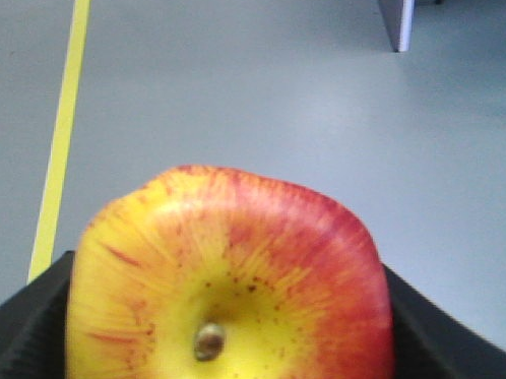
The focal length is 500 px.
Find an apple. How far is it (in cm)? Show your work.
Position in the image: (230, 303)
Opposite edges: (69, 294), (388, 294)
Apparent size = 388 - 69 = 319 px
Real size ≈ 6.1 cm
Distance from the camera = focal length * real size / apparent size = 500 * 6.1 / 319 = 9.6 cm
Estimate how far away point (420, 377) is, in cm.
8.4
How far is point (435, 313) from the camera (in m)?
0.10
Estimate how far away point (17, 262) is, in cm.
135.0
